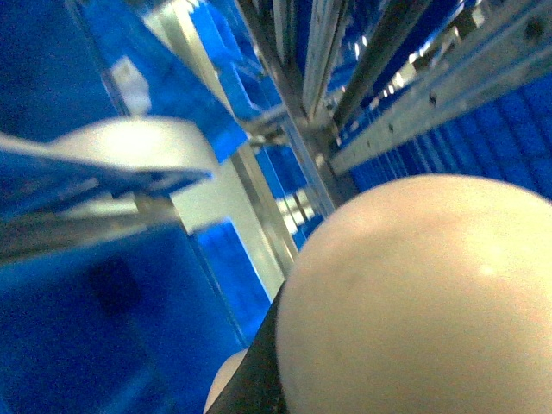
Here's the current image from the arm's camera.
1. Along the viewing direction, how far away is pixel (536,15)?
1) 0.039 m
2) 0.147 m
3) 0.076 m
2)
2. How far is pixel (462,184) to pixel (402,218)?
0.017 m
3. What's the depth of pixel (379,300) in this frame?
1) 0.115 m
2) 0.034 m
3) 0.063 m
3)
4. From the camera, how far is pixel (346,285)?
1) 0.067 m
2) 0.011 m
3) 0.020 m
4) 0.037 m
1)
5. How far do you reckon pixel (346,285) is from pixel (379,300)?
0.007 m
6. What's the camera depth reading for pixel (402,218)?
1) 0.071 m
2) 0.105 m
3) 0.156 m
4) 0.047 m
1)
